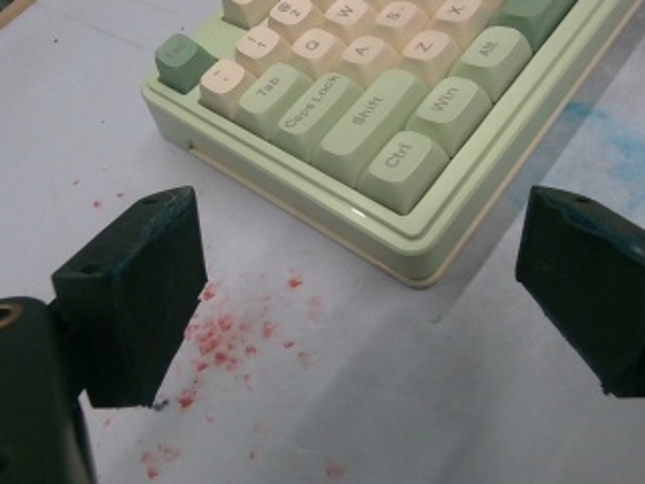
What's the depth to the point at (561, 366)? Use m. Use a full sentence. In this image, the depth of the point at (561, 366) is roughly 0.110 m.
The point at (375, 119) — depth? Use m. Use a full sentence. In camera coordinates, the point at (375, 119) has a depth of 0.131 m.
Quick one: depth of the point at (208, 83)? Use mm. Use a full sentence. The point at (208, 83) sits 157 mm from the camera.
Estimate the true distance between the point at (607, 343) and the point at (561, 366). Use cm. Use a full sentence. The point at (561, 366) lies at a distance from the point at (607, 343) of about 3.8 cm.
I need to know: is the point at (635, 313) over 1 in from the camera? yes
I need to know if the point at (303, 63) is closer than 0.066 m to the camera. no
